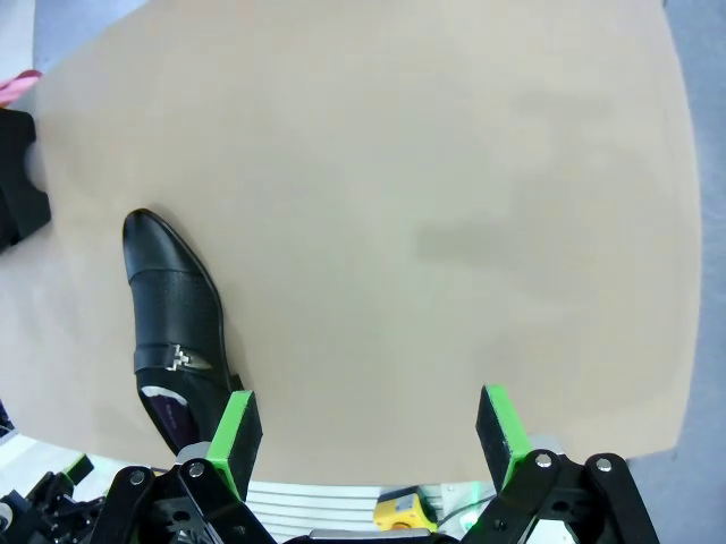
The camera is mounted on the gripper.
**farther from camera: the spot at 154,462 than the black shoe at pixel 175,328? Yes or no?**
Yes

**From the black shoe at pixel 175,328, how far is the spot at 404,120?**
About 281 mm, straight-line.

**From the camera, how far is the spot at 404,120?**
Looks like 329 mm.

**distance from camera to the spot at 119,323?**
Its depth is about 460 mm.

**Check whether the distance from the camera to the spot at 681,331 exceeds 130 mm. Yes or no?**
Yes

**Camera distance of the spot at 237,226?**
It's 387 mm away.

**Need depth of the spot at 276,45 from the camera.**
Somewhere near 332 mm.

